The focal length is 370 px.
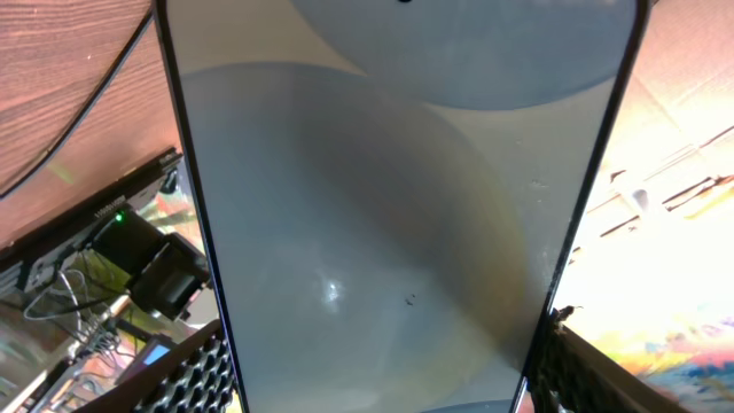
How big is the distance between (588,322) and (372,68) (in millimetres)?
1202

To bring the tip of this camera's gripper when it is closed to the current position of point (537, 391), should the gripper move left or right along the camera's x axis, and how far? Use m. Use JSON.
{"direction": "right", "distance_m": 0.041}

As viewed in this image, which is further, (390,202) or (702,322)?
(702,322)

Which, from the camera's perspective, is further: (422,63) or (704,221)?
(704,221)

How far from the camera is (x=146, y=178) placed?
1.621 ft

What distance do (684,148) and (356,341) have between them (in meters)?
0.944

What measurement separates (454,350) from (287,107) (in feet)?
0.211

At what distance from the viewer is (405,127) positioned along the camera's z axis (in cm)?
6.4

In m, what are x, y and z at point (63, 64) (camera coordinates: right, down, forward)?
(-0.204, -0.095, 0.247)

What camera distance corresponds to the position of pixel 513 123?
2.52 inches

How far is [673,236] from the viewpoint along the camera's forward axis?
2.788 ft

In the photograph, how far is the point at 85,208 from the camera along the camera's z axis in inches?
16.51

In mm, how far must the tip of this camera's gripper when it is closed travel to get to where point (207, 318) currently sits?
389

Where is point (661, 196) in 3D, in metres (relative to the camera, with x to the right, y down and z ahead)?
(0.647, -0.023, 0.815)

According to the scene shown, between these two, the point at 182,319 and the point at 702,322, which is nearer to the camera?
the point at 182,319

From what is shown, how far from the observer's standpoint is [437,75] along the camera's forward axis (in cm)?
6.1

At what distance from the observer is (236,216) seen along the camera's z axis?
7.2 centimetres

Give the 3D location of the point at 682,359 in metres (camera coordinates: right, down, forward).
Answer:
(0.873, 0.423, 1.023)

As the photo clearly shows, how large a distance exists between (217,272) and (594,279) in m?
1.096

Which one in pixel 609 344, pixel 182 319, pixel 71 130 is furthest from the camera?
pixel 609 344

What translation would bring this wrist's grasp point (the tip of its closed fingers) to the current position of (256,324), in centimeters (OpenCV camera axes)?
(-2.4, -0.8, -1.2)

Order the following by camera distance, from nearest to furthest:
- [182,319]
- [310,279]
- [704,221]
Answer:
[310,279] < [182,319] < [704,221]

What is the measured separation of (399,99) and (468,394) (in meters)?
0.074

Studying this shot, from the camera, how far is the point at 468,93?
62mm

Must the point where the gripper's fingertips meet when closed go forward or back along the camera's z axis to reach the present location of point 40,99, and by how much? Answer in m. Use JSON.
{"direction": "forward", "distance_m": 0.158}

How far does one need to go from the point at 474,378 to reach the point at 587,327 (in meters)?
1.162

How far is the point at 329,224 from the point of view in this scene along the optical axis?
0.238 feet
